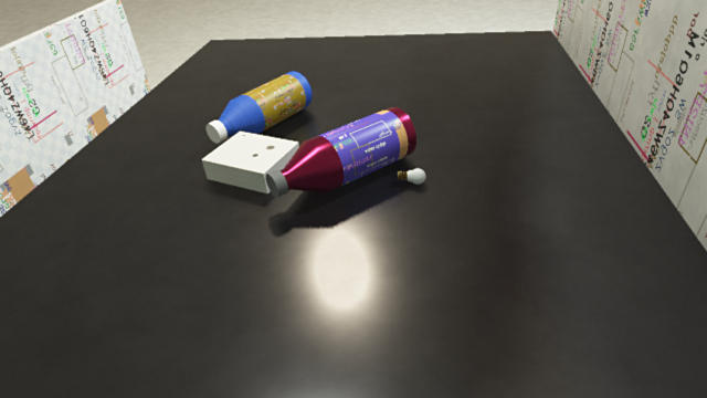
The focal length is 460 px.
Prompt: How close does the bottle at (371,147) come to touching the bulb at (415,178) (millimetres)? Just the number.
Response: 20

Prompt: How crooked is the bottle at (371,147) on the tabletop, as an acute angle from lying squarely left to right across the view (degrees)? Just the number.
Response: 36

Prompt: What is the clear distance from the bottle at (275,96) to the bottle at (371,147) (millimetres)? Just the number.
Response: 133

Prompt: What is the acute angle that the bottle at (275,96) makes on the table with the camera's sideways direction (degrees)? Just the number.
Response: 52

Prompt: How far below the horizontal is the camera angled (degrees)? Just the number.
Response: 36

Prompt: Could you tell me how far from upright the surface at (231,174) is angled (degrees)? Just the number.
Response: 0

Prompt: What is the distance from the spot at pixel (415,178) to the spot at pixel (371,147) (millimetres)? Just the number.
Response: 66

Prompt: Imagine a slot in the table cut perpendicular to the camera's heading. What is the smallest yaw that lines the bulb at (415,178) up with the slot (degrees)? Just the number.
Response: 10

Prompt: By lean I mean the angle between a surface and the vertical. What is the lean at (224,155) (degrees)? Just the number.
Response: 90

